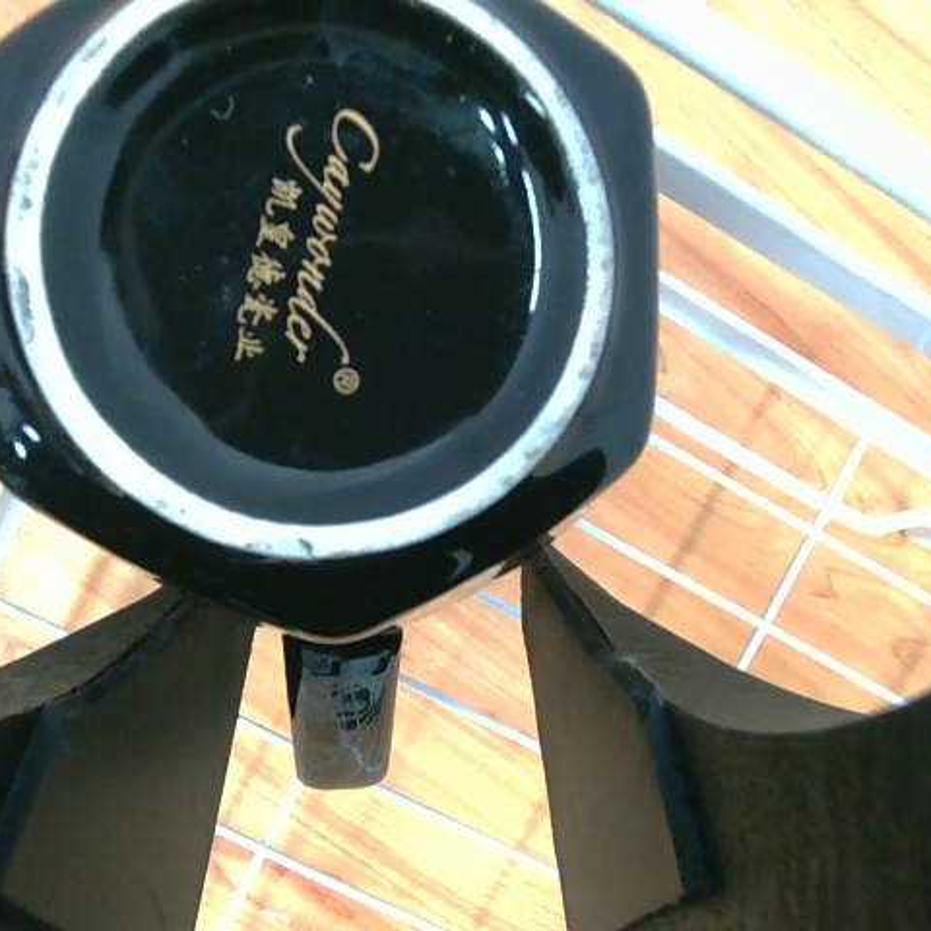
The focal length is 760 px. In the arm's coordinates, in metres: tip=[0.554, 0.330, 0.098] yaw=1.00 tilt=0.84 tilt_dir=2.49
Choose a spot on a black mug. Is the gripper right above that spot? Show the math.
Black mug: at (313, 260)
Going straight down, the gripper lands at: (375, 522)
Error right in the image ≈ -0.011 m
Error up in the image ≈ 0.042 m
Image right, in the arm's axes = (cos(yaw), sin(yaw)) = (cos(1.00), sin(1.00)) = (0.540, 0.841)
Image up, in the arm's axes = (-sin(yaw), cos(yaw)) = (-0.841, 0.540)
Move = error right × image right + error up × image up = -0.011 × (0.540, 0.841) + 0.042 × (-0.841, 0.540) = (-0.041, 0.013) m
Goal = tip + move = (0.554, 0.330) + (-0.041, 0.013) = (0.513, 0.343) m
Length of the move = √((-0.041)² + 0.013²) = 0.043 m
Lined up (within 0.02 m)? 0.043 ≥ 0.02, so no
